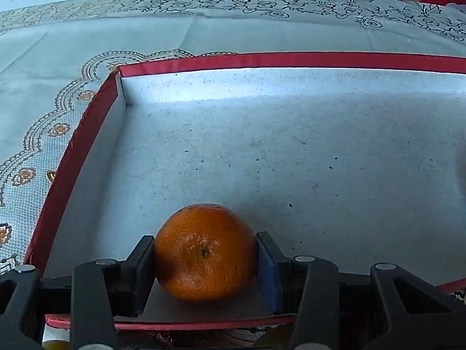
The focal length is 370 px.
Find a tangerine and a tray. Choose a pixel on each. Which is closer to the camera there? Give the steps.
Tangerine: pixel (204, 249), depth ≈ 13.2 cm
Tray: pixel (350, 155), depth ≈ 22.6 cm
Depths: 13.2 < 22.6
Answer: tangerine
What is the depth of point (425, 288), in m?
0.079
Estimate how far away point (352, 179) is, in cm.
21.0
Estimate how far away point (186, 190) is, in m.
0.214
